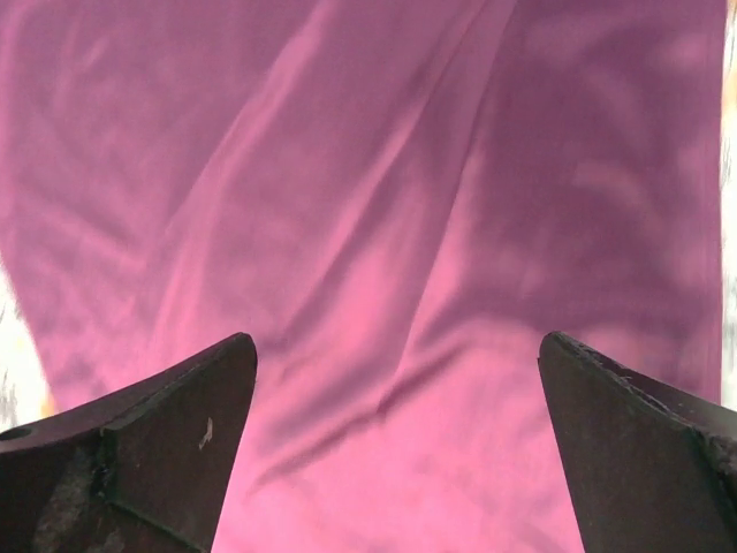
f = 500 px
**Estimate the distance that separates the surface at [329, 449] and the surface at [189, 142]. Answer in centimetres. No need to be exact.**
The 3D distance between the surface at [329, 449] and the surface at [189, 142] comes to 22 centimetres.

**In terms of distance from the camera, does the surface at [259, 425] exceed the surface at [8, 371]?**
no

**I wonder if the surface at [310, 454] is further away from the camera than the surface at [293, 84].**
yes

